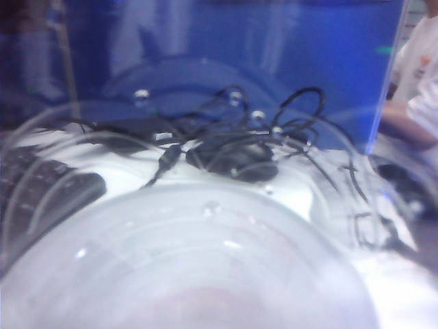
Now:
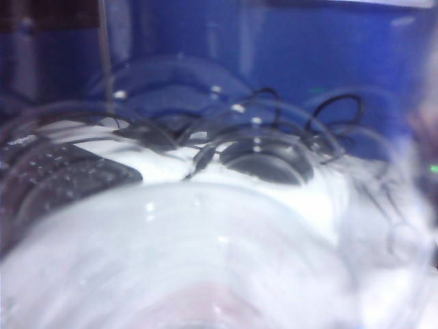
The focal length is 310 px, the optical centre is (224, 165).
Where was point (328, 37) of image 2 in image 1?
[293, 32]
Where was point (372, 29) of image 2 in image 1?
[335, 22]
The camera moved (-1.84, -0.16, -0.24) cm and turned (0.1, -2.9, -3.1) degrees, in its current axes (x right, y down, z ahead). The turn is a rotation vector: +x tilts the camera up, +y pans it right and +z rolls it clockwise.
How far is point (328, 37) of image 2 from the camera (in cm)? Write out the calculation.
In image 1: (293, 32)
Lens distortion: small
Corrected for the turn = (293, 32) rotated by (-0.1, 2.9, 3.1) degrees = (317, 35)
Disparity in x = 317 - 328 = -11 px
Pixels from centre = 317 - 224 = 93 px
Depth = (focal length × move right - pixels from centre × move ahead) / disparity = (310 × (-1.84) - 93 × (-0.24)) / (-11) = (-570.4 - (-22.32)) / (-11) = -548.08 / (-11) = 49.8 cm
